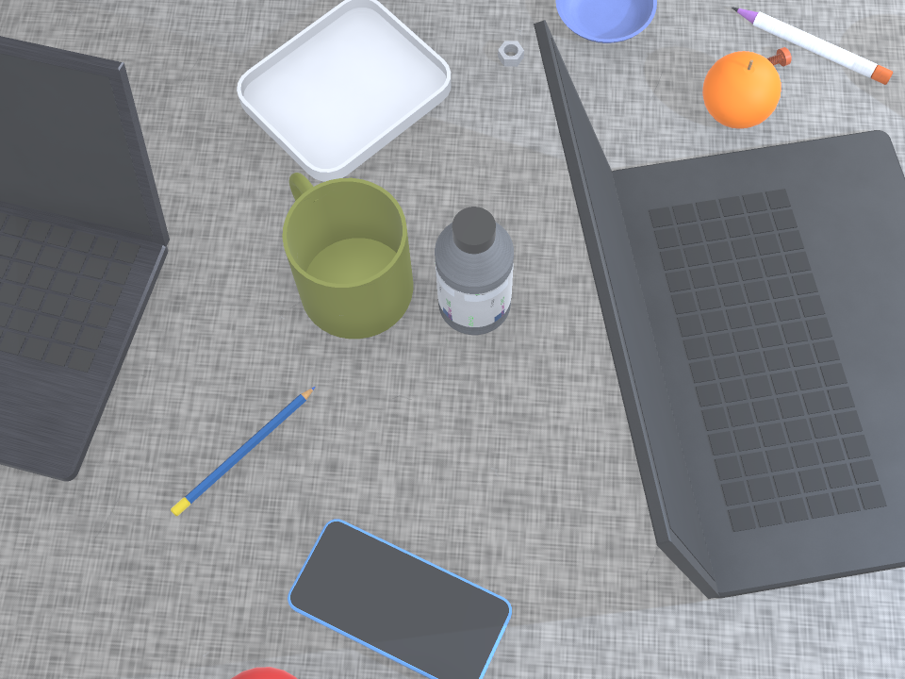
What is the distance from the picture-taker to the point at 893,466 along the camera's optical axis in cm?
84.5

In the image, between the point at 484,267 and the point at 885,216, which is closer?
the point at 484,267

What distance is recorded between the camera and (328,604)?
0.818m

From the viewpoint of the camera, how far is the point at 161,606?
2.719 feet

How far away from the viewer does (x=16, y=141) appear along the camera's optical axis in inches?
34.30

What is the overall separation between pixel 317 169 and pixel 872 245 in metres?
0.443

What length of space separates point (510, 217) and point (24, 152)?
375mm

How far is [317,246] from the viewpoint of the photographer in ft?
3.027

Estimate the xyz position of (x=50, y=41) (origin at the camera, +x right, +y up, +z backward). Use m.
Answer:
(-0.351, 0.260, -1.026)

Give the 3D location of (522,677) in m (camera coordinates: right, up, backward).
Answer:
(0.048, -0.231, -0.804)

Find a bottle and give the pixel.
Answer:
(474, 272)

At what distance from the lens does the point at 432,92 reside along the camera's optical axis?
992mm

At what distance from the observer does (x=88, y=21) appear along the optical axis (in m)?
1.033

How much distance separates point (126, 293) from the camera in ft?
2.997

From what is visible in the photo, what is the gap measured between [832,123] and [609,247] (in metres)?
0.340

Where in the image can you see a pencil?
(240, 453)

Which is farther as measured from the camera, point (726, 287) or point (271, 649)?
point (726, 287)

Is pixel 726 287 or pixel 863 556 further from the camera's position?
pixel 726 287

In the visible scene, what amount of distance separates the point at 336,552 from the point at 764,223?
41.8cm
